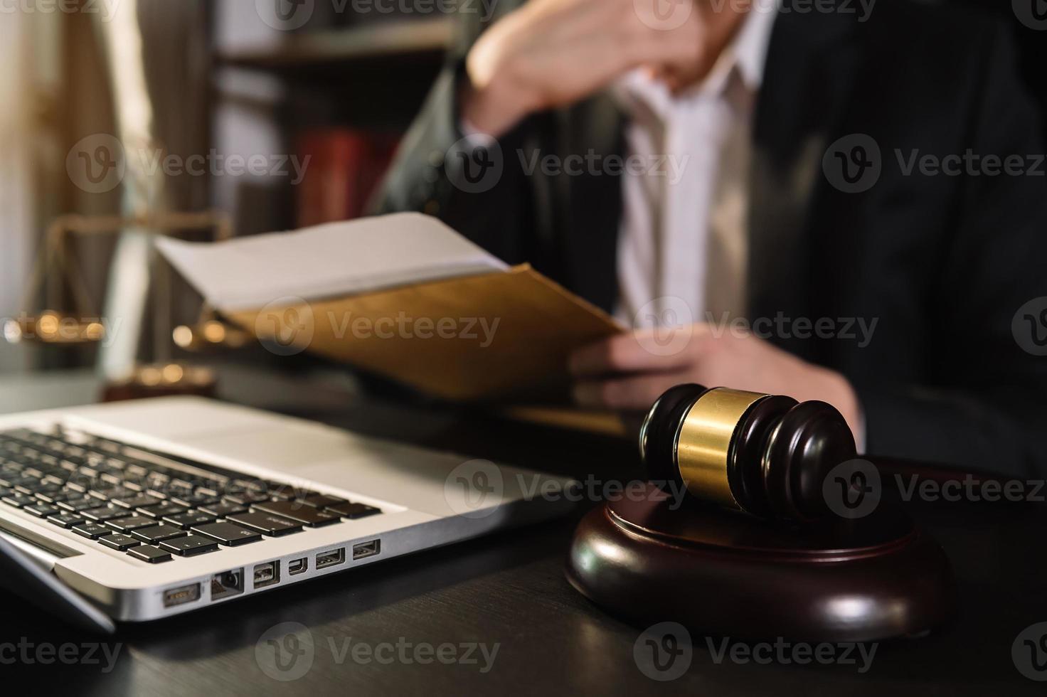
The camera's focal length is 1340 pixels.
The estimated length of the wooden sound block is 110 millimeters.
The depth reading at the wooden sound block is 380 millimeters.
